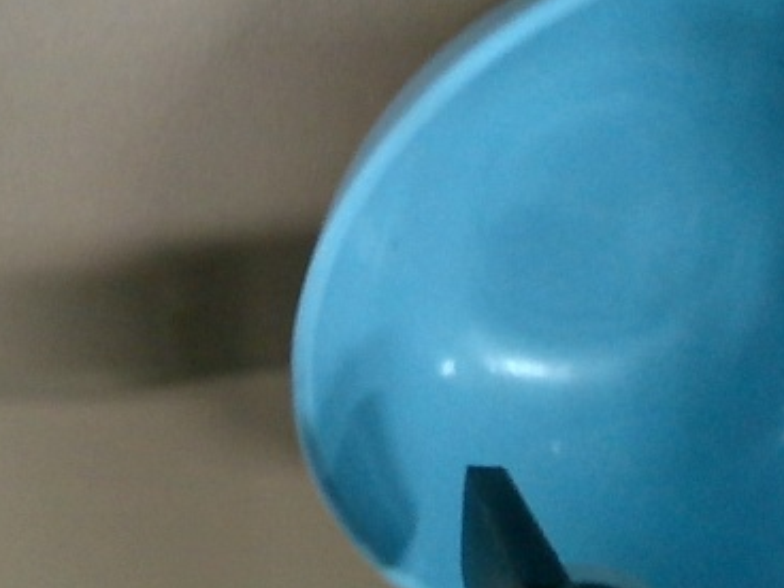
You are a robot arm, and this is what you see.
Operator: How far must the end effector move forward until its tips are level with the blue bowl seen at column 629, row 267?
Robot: 19 mm.
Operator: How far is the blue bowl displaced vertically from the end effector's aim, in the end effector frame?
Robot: 45 mm up.
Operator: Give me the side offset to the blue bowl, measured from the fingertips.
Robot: 88 mm right.
